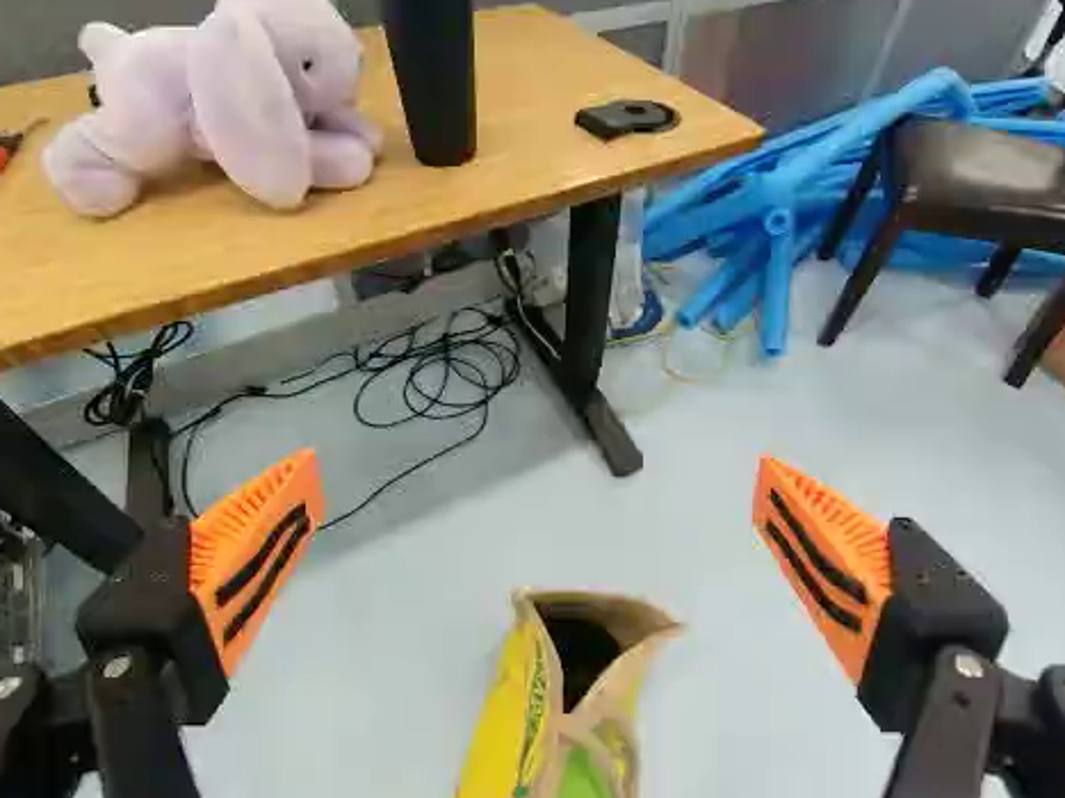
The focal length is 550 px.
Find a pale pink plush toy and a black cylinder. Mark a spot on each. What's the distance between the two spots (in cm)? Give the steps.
Pale pink plush toy: pixel (249, 90), depth ≈ 43.6 cm
Black cylinder: pixel (427, 5), depth ≈ 44.7 cm
Gap across the image ≈ 15.9 cm
Depth gap = 44.7 − 43.6 = 1.1 cm
Total distance = √(gap across the image² + depth gap²) = √(15.9² + 1.1²) = 15.9 cm
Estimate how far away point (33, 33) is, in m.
0.77
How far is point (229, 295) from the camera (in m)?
0.44
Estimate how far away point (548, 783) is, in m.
0.55
